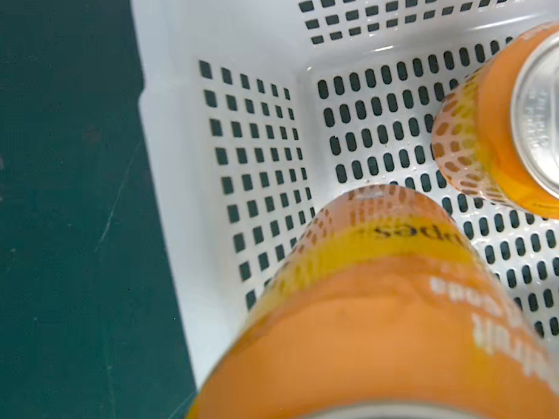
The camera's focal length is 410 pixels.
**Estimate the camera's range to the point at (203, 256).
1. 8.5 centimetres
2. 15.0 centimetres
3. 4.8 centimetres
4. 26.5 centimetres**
2

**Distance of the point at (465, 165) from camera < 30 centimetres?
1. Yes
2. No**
1

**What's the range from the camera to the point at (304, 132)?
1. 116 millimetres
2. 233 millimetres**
2

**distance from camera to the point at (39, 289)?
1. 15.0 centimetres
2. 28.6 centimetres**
2

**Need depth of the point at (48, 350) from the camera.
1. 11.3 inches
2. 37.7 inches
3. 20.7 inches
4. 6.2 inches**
1

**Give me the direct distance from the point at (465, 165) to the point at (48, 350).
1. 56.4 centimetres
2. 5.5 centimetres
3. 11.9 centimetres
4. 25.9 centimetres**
4

